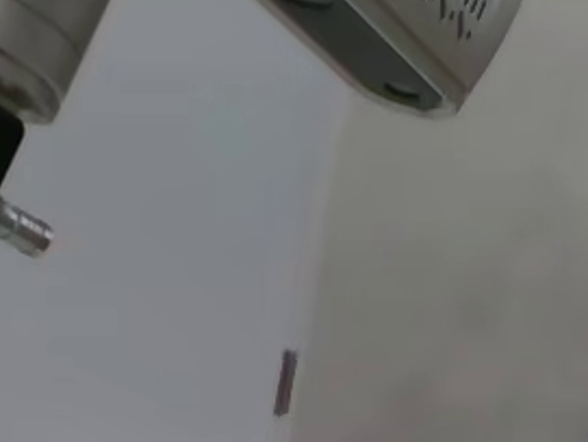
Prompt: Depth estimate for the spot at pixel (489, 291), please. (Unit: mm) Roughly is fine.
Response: 1716

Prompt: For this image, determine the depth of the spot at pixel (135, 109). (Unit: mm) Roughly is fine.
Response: 835

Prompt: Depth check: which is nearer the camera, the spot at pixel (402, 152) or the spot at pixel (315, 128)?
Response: spot at pixel (315, 128)

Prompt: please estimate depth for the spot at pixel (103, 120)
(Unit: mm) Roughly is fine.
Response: 837

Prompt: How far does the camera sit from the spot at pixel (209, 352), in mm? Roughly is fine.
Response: 829

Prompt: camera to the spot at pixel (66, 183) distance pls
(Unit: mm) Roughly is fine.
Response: 840

